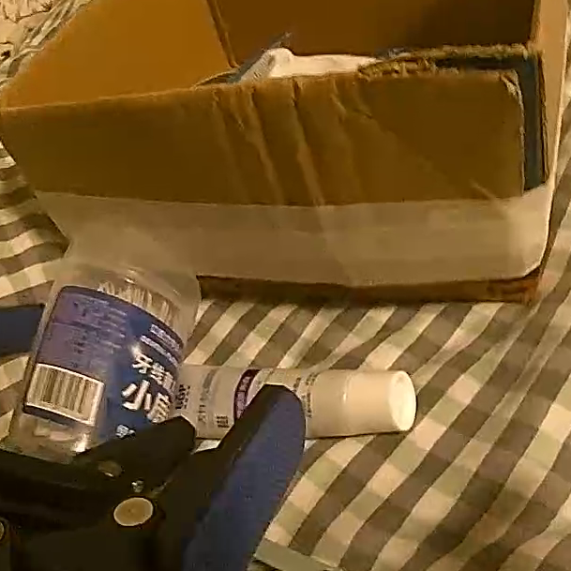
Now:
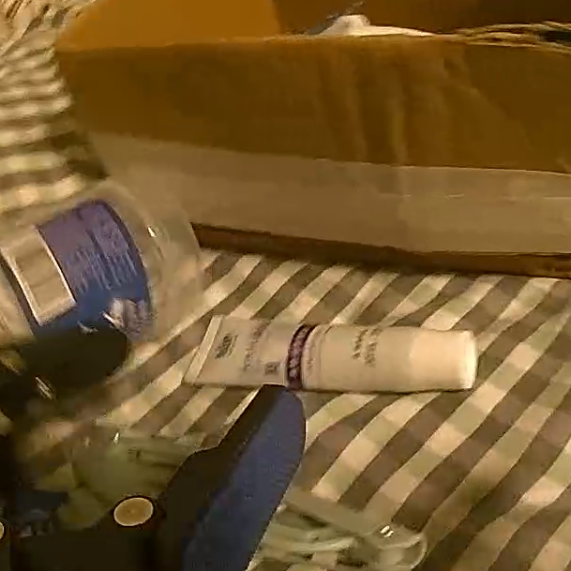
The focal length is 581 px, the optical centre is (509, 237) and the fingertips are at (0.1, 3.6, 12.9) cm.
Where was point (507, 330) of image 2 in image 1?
[450, 360]
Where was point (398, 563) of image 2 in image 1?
out of view
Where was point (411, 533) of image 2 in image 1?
out of view
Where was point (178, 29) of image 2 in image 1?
[115, 78]
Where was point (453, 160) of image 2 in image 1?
[367, 196]
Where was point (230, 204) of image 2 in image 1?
[168, 252]
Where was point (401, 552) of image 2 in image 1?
out of view
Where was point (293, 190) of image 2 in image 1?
[222, 235]
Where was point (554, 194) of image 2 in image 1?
[478, 221]
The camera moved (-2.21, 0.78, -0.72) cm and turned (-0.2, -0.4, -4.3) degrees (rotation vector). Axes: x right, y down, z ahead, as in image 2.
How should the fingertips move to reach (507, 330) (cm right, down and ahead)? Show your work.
In image 1: (450, 360)
Lens distortion: small
Without the rotation = (450, 360) rotated by (0.2, 0.4, 4.3) degrees = (445, 353)
Disparity in x = 445 − 507 = -62 px
Pixels from centre = 445 − 509 = -64 px
Depth = (focal length × move right − pixels from centre × move ahead) / disparity = (581 × (-2.21) − (-64) × (-0.72)) / (-62) = (-1284.01 − 46.08) / (-62) = -1330.09 / (-62) = 21.5 cm
Right of the camera = (x − centre x) × depth / focal length = (507 − 509) × 21.5 / 581 = -0.1 cm
Down from the camera = (y − centre y) × depth / focal length = (330 − 237) × 21.5 / 581 = 3.4 cm
Offset = (right, down, depth) − fingertips = (-0.1, 3.4, 21.5) − (0.1, 3.6, 12.9) = (-0.2, -0.2, 8.6) cm
Is that point where the fingertips would close? no
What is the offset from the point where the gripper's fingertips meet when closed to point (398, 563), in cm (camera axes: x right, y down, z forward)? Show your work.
In image 1: out of view, so can't triangulate
Depth by eye ≈ 14.1 cm
Right of the camera ≈ -3.1 cm
Down from the camera ≈ 9.0 cm
Offset = (right, down, depth) − fingertips = (-3.1, 9.0, 14.1) − (0.1, 3.6, 12.9) = (-3.2, 5.4, 1.2) cm
Is that point where the fingertips would close? no
